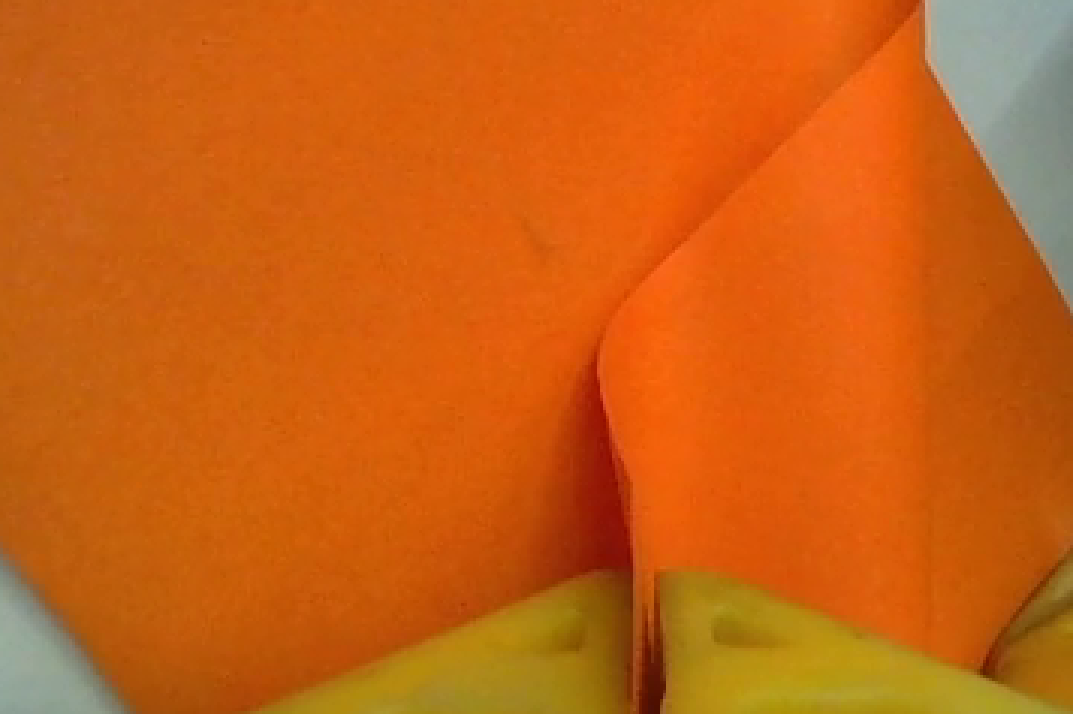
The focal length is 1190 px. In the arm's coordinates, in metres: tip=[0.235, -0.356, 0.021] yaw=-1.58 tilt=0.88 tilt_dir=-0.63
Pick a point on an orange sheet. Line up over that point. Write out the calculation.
Orange sheet: at (266, 16)
Going straight down, the gripper lands at: (603, 624)
Gap right in the image ≈ -0.031 m
Gap up in the image ≈ 0.046 m
Image right, in the arm's axes = (cos(yaw), sin(yaw)) = (cos(-1.58), sin(-1.58)) = (-0.009, -1.000)
Image up, in the arm's axes = (-sin(yaw), cos(yaw)) = (1.000, -0.009)
Move = gap right × image right + gap up × image up = -0.031 × (-0.009, -1.000) + 0.046 × (1.000, -0.009) = (0.046, 0.031) m
Goal = tip + move = (0.235, -0.356) + (0.046, 0.031) = (0.281, -0.325) m
Distance to move = √(0.046² + 0.031²) = 0.055 m
Lined up to begin with (within 0.02 m)? 0.055 ≥ 0.02, so no
